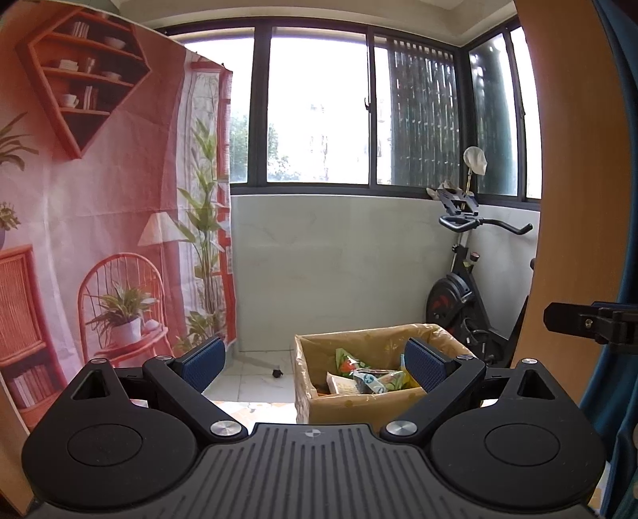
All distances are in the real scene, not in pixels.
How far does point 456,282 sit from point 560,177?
1052 mm

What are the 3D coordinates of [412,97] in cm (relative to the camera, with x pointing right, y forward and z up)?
(69.4, 180.2, 125.8)

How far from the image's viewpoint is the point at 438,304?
1704mm

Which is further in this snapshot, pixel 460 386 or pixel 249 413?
pixel 249 413

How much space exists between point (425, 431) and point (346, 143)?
6.476 ft

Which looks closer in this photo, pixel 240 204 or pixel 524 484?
pixel 524 484

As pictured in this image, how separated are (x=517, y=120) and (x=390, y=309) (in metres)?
1.505

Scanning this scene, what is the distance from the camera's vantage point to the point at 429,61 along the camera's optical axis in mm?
1736

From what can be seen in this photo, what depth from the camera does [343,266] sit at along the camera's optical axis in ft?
5.994

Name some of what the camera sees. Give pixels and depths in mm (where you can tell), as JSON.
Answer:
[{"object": "exercise bike", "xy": [462, 296], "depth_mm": 1455}, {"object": "cardboard box", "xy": [343, 407], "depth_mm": 355}, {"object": "wooden panel", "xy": [574, 159]}, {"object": "printed backdrop cloth", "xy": [99, 200], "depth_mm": 754}]

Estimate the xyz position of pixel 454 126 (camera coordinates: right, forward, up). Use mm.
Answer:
(1041, 1878, 1099)

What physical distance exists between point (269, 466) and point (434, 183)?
7.211 ft

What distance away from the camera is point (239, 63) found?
1.591m

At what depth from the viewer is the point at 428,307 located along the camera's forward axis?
1.825 m

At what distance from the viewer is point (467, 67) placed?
1679 mm

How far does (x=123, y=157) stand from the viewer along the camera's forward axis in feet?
2.661

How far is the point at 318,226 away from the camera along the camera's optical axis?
1.756 meters
